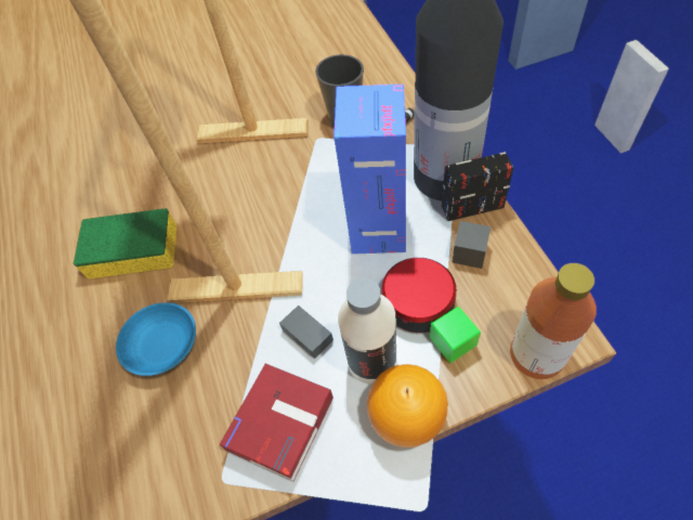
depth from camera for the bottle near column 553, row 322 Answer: About 474 mm.
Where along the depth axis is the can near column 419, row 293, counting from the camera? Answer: About 601 mm.
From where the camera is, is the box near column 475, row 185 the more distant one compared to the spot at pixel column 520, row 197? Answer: Nope.
